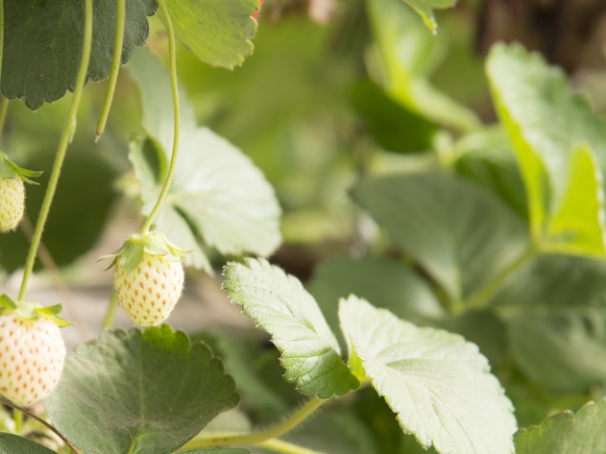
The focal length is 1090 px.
**Depth of the white strawberry with green tip @ x=20, y=348 from the viewer?**
29.6cm

